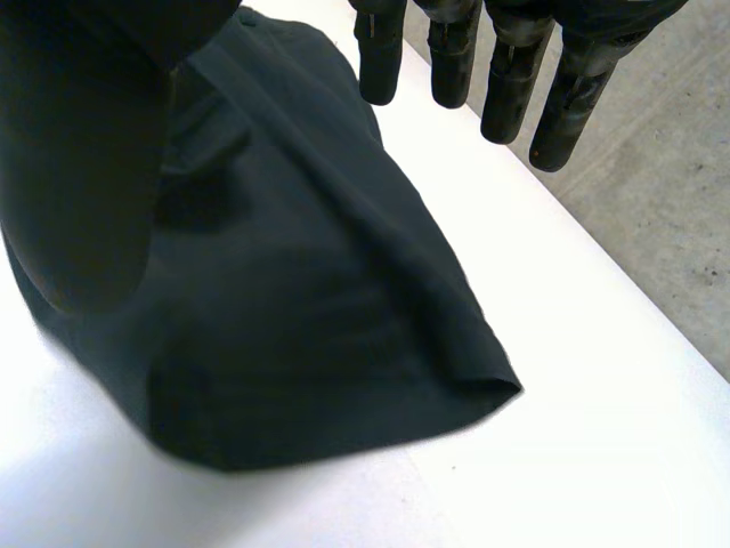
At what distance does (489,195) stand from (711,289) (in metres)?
0.308

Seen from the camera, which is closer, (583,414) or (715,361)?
(583,414)

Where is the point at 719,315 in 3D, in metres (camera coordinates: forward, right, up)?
(0.567, 0.457, -0.058)

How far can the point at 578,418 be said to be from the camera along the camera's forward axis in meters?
0.415

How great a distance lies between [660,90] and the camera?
0.584 meters

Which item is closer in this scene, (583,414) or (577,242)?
(583,414)

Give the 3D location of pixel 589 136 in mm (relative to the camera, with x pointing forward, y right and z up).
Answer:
(650, 332, 195)

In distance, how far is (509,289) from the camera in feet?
1.564

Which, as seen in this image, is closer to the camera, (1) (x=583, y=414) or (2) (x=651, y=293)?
(1) (x=583, y=414)

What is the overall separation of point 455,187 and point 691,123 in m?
0.318

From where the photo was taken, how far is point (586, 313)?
20.20 inches

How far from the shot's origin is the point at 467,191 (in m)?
0.555

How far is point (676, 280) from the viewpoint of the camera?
1.951ft

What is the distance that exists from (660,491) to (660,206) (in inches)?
14.55

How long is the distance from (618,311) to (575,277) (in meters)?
0.068

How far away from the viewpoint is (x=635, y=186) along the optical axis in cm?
61.6

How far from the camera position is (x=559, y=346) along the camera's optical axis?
46.0cm

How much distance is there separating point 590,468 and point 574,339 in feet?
0.444

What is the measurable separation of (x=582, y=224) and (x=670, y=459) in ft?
1.136

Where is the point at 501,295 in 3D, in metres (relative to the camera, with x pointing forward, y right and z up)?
(0.466, 0.145, -0.026)

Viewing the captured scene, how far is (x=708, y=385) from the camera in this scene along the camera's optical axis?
0.537 m
